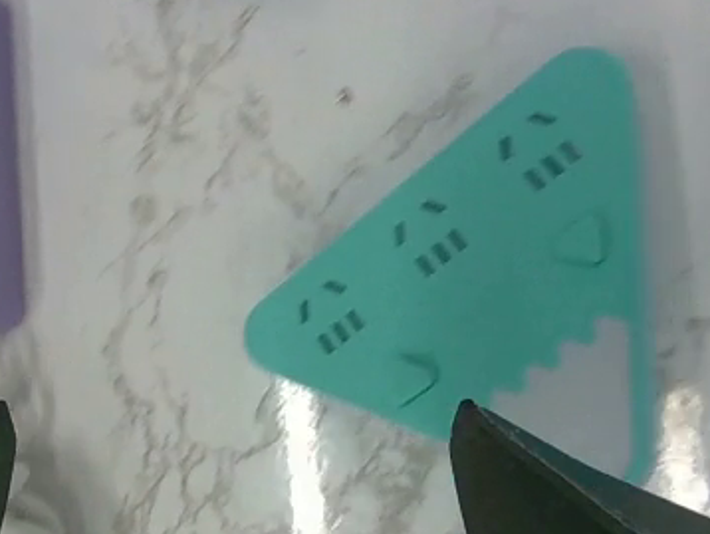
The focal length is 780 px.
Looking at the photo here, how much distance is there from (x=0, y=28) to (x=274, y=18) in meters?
0.134

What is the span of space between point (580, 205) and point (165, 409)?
0.180 m

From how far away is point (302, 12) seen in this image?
31.2 centimetres

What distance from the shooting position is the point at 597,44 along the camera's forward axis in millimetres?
280

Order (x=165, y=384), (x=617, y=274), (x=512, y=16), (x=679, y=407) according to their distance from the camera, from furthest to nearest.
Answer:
1. (x=165, y=384)
2. (x=512, y=16)
3. (x=679, y=407)
4. (x=617, y=274)

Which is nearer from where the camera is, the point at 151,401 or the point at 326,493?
the point at 326,493

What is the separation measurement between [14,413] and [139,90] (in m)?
0.158

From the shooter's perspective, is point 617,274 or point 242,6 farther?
point 242,6

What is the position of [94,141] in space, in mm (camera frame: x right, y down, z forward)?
(-115, -56, 335)

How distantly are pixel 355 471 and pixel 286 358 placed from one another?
5.7cm

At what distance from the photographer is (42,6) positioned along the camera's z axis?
34.8 centimetres

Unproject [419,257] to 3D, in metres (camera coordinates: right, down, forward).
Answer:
(0.020, -0.003, 0.256)

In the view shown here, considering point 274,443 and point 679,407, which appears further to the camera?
point 274,443

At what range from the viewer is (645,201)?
0.272m

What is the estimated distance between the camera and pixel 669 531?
90 millimetres

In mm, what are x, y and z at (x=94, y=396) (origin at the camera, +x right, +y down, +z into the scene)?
(-114, 56, 326)

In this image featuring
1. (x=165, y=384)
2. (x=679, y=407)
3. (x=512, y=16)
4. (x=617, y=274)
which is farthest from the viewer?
(x=165, y=384)

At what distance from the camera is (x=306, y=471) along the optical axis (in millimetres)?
297

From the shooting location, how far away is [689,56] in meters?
0.272

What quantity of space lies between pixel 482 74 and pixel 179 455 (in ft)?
0.619

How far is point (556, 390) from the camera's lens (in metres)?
0.273

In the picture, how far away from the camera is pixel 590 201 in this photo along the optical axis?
23.9 centimetres

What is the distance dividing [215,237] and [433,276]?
104mm
